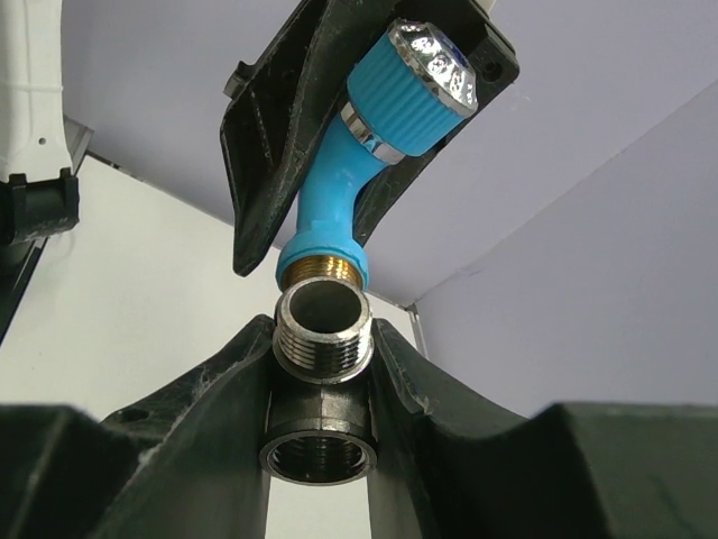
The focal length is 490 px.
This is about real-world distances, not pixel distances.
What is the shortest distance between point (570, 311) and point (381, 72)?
31.05 inches

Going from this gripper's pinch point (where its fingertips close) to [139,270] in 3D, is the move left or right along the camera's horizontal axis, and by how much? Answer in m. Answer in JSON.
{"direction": "left", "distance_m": 0.286}

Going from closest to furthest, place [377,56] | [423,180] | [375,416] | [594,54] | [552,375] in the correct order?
[375,416]
[377,56]
[594,54]
[552,375]
[423,180]

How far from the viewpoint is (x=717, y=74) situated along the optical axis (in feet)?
2.60

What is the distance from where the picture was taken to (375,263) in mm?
1026

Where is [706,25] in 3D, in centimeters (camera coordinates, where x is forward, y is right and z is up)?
(72.8, 50.3, 35.5)

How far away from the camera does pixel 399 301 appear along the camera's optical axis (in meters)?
1.13

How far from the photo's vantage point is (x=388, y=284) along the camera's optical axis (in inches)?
42.84

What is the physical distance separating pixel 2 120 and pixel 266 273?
468mm

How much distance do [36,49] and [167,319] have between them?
0.35 m

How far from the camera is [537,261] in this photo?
3.043 ft

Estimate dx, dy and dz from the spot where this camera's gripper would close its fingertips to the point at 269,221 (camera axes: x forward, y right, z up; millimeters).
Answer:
(14, -18, 34)

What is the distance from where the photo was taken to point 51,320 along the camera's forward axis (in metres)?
0.52

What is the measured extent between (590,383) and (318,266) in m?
0.75

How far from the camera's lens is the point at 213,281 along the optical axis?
719mm

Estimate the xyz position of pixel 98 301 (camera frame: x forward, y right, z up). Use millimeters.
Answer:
(570, -319, -39)

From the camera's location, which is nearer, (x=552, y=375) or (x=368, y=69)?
(x=368, y=69)

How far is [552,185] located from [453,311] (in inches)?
12.40

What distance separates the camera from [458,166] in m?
0.86

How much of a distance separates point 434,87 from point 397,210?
790 millimetres

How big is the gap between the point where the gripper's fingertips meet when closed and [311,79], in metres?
0.08

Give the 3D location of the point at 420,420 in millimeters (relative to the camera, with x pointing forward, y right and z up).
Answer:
(71, 9, -22)

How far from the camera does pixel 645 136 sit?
33.80 inches

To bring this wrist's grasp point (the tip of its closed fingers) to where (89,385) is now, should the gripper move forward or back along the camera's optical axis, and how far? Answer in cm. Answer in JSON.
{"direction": "forward", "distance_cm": 35.8}

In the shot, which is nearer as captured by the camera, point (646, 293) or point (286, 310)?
point (286, 310)

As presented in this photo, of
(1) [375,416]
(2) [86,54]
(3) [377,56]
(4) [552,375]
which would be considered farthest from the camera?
(4) [552,375]

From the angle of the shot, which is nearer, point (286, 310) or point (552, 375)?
point (286, 310)
